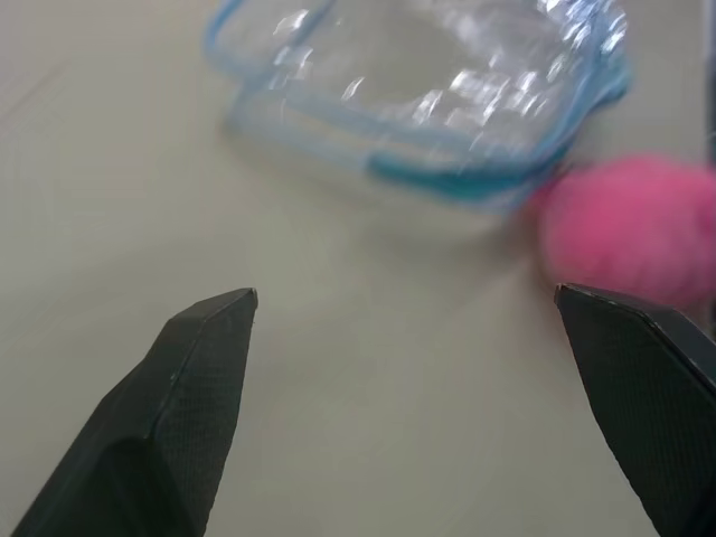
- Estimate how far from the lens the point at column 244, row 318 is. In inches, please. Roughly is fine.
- 4 inches.
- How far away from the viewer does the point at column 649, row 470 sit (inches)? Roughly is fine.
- 3 inches.
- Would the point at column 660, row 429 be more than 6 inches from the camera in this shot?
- No.
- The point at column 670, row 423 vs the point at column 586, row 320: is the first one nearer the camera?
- Yes.
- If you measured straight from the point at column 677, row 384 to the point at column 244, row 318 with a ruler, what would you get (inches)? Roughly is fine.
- 3 inches.
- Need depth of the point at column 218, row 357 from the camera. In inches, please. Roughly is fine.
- 3 inches.
